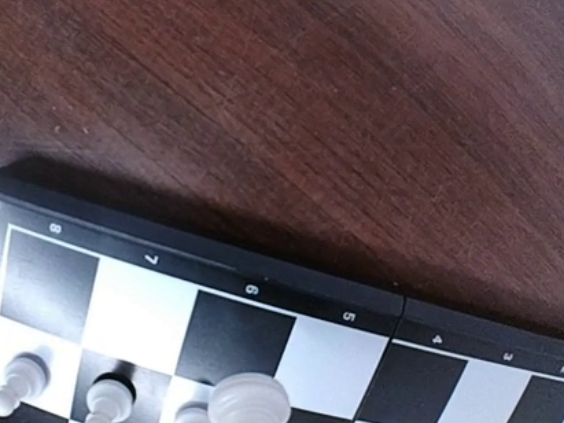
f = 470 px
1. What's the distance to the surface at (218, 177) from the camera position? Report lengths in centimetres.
Around 14.8 cm
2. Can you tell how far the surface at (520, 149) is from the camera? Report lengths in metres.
Around 0.155 m
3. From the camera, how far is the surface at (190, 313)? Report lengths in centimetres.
Around 13.8 cm
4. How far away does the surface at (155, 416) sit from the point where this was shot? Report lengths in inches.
Around 5.6 in
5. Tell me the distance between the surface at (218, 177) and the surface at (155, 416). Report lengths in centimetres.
Around 8.3 cm
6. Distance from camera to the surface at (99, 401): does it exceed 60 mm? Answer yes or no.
Yes
